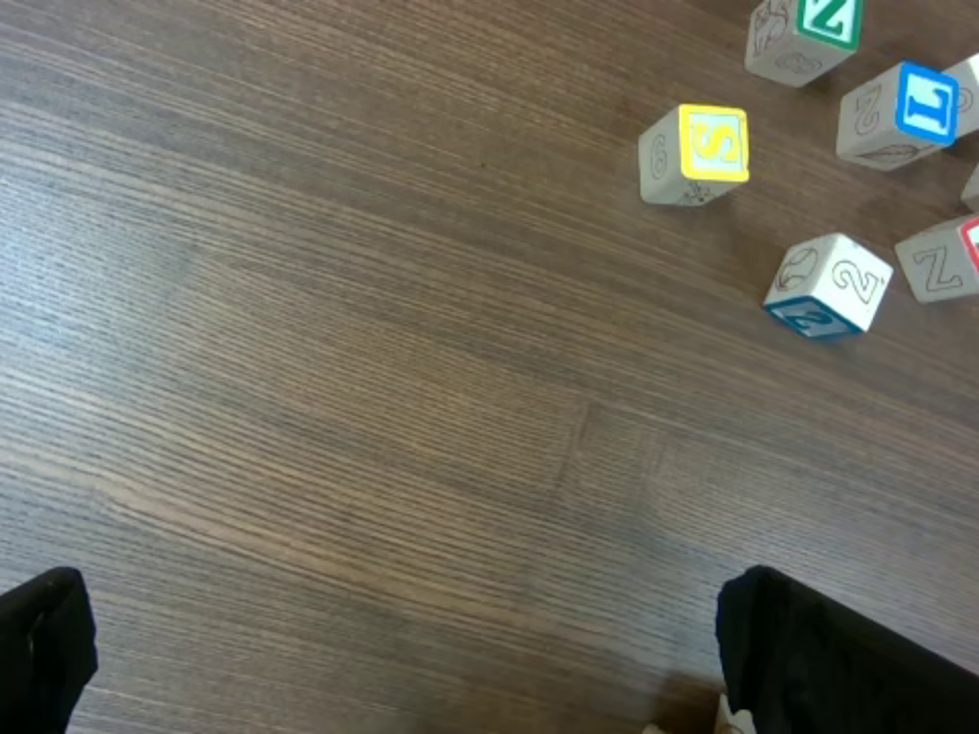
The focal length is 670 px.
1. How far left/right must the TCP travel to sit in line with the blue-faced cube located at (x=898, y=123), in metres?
Right 0.199 metres.
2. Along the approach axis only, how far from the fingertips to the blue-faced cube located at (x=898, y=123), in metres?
0.219 metres.
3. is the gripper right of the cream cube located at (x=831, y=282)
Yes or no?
No.
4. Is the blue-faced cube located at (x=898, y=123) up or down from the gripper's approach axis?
Up.
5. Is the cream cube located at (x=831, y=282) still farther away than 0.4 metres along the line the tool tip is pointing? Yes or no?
No.
